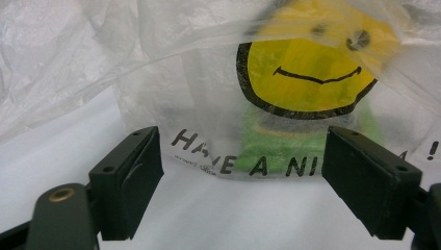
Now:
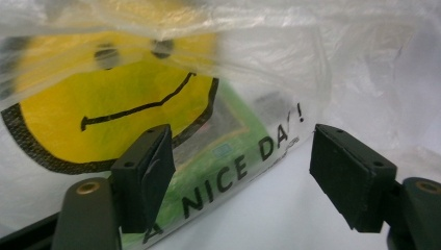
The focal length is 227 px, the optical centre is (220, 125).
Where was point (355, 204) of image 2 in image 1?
on the gripper
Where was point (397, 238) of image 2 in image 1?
on the gripper
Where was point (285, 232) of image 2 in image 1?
hidden
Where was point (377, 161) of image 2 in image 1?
on the gripper
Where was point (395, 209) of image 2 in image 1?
on the gripper
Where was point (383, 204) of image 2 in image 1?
on the gripper
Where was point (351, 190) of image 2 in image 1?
on the gripper
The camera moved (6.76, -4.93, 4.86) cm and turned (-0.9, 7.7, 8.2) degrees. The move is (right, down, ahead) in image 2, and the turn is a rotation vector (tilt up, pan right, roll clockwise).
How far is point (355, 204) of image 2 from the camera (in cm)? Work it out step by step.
In image 1: it moves with the camera, so can't triangulate
Depth by eye ≈ 7.3 cm
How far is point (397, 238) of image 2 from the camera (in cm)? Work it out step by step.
In image 1: it moves with the camera, so can't triangulate
Depth by eye ≈ 6.3 cm
